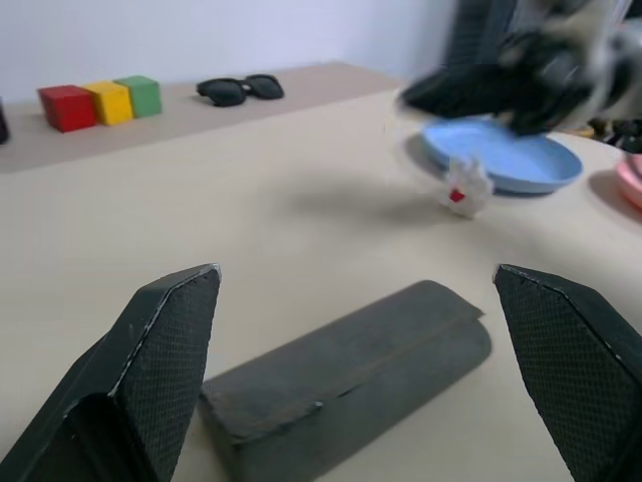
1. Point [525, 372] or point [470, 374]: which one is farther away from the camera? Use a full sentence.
In terms of distance to the camera, between point [525, 372] and point [470, 374] the larger belongs to point [470, 374].
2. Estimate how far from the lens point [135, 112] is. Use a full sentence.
Judging by eye, point [135, 112] is 49.8 centimeters from the camera.
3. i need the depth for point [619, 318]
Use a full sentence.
The distance from the camera to point [619, 318] is 6.9 centimeters.
